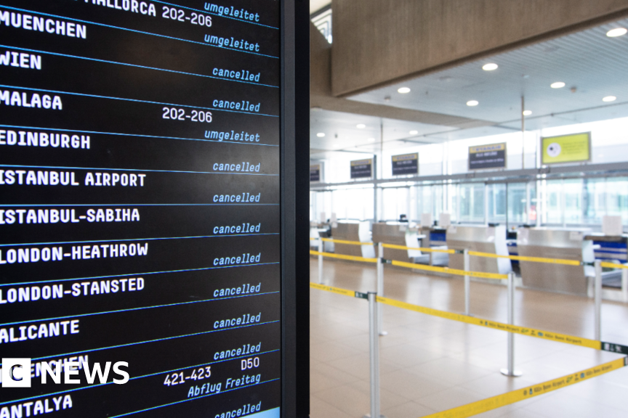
Who's closer to the camera, the metal stanchion post at [510, 334] or the yellow barrier tape at [495, 325]?
=> yellow barrier tape
What is the longest dimension of the metal stanchion post at [510, 334] (m)? Digits only.
=> 0.97
I'd like to know the width of the yellow barrier tape at [495, 325]. Give it in m. Digits only.
=> 0.05
